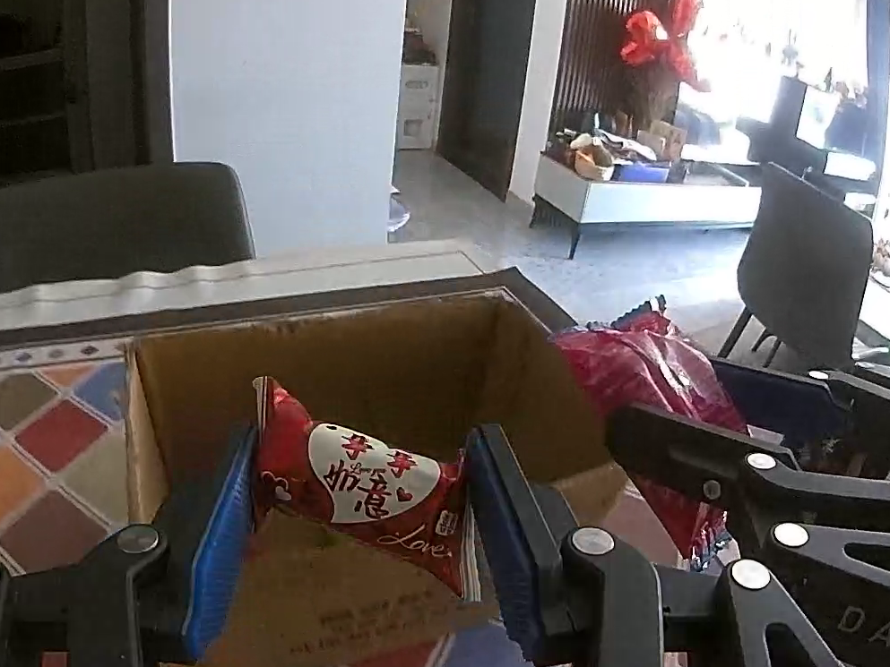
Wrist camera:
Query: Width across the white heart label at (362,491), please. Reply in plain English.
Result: Around 2.4 cm, I'd say.
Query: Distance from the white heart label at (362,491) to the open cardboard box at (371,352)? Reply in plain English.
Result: It's about 22.1 cm.
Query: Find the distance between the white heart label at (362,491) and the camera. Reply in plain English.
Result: I'd say 10.8 cm.
